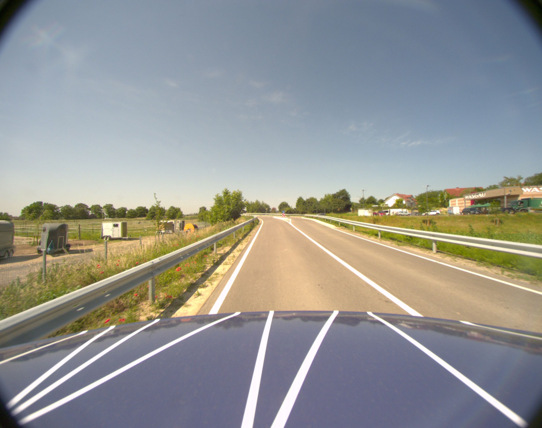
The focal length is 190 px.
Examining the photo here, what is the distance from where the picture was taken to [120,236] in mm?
26494

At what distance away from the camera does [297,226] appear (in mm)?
18939

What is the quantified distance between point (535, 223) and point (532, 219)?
3.97 feet

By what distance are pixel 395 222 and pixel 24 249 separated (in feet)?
181

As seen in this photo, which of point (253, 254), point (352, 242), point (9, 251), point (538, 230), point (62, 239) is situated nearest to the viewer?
point (253, 254)

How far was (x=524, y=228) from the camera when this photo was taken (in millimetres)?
32510

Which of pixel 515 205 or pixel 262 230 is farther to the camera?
pixel 515 205

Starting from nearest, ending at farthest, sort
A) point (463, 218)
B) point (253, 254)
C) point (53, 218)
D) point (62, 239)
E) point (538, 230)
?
point (253, 254), point (62, 239), point (53, 218), point (538, 230), point (463, 218)

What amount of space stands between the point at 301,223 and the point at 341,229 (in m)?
7.14

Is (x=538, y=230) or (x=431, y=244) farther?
(x=538, y=230)

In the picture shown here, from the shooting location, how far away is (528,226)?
3302 centimetres

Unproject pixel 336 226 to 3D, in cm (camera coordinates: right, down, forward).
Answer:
(652, 103, 1931)

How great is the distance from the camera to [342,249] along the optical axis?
8.20 meters

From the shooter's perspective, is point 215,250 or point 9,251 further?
point 9,251

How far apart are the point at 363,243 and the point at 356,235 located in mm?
3894

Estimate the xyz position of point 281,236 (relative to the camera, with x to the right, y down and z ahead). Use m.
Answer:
(0.61, 1.35, 12.71)

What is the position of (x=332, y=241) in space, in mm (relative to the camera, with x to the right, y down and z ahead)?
(3323, 1361, 10396)

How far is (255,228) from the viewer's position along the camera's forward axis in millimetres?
18843

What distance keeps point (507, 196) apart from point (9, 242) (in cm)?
8756

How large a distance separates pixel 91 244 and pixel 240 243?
2268 cm

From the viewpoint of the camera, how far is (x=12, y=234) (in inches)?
584

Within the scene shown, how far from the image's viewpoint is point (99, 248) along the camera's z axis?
20.0 meters

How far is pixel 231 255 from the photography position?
7.66 meters
